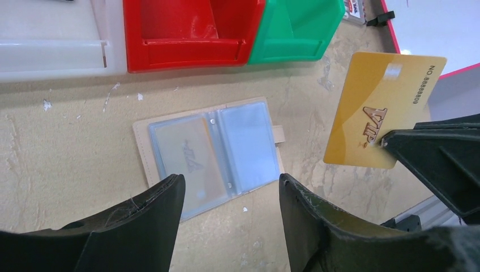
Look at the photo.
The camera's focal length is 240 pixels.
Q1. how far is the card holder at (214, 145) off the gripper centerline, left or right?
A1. Best guess: 1 inch to the left.

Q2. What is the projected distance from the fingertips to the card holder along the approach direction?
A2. Still 3 inches.

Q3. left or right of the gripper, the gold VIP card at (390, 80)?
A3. The gold VIP card at (390, 80)? right.

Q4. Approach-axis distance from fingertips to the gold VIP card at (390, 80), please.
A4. Around 2 inches to go.

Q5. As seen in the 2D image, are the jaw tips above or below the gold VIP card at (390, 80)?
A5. In the 2D image, the jaw tips are below the gold VIP card at (390, 80).

